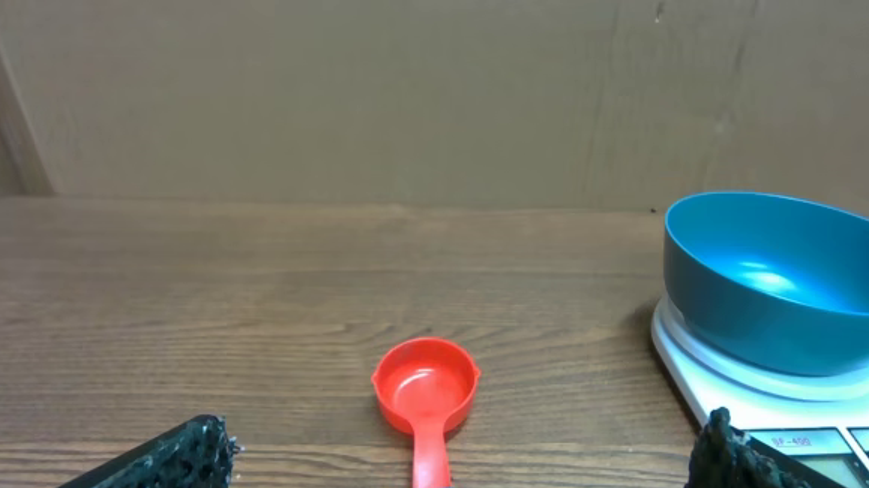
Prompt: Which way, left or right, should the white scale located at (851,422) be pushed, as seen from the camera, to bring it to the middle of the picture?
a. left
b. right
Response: a.

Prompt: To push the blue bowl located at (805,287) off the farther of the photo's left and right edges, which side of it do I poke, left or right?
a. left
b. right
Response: b.

